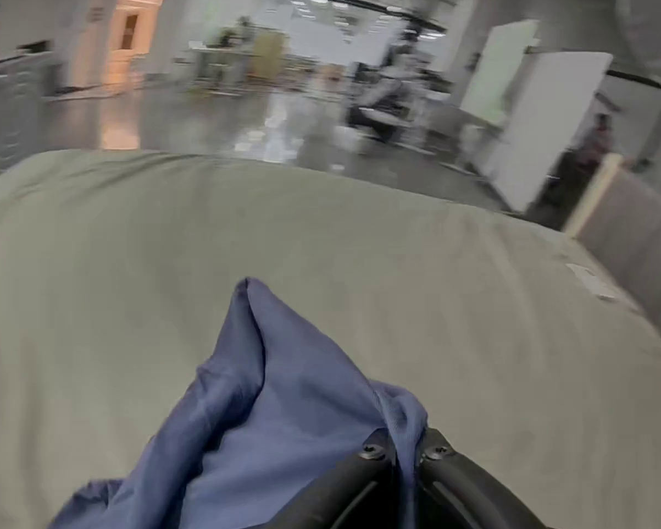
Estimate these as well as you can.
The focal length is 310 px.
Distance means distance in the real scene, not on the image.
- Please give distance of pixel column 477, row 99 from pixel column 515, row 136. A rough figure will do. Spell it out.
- ninety-six centimetres
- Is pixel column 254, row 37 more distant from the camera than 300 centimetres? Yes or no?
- yes
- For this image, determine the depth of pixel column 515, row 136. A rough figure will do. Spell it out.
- two hundred eighty-three centimetres
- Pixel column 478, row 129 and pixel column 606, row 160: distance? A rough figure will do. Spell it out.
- three hundred forty-one centimetres
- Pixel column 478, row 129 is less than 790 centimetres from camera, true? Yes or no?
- yes
